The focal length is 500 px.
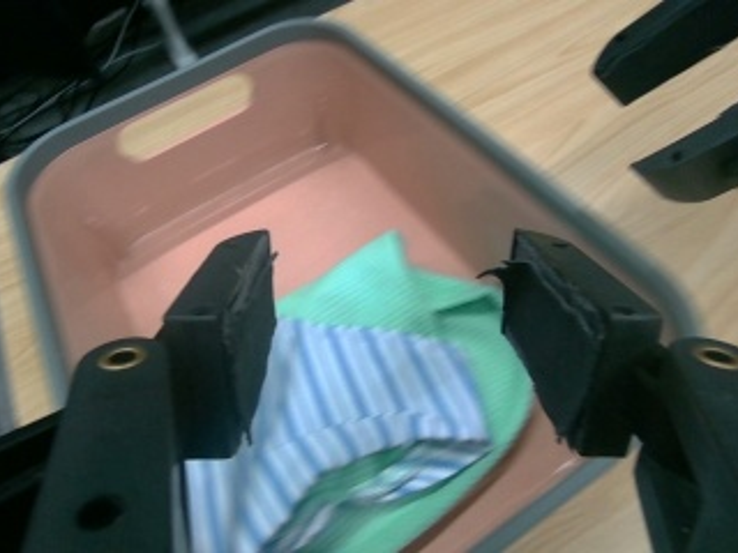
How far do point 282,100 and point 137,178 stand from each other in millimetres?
99

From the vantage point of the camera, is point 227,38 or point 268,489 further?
point 227,38

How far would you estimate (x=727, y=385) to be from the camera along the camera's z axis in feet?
0.21

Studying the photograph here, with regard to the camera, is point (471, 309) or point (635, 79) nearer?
point (635, 79)

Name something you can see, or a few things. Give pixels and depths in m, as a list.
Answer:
- striped cloth [363,390]: 0.224 m

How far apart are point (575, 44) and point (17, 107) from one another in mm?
1853

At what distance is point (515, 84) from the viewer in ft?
1.20

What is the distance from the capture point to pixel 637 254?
0.17 m

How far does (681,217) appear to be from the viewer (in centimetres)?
28.6

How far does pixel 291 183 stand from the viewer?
0.33m

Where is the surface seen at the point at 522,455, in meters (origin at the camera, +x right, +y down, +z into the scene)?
(0.068, 0.079, 0.222)

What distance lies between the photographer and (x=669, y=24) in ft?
0.49

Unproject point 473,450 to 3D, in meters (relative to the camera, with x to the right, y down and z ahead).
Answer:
(0.044, 0.073, 0.210)

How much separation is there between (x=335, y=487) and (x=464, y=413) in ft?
0.20

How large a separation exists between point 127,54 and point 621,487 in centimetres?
192.3

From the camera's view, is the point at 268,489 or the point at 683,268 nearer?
the point at 268,489

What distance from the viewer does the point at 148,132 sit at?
0.989 feet

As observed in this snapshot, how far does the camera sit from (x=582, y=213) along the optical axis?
0.617 feet
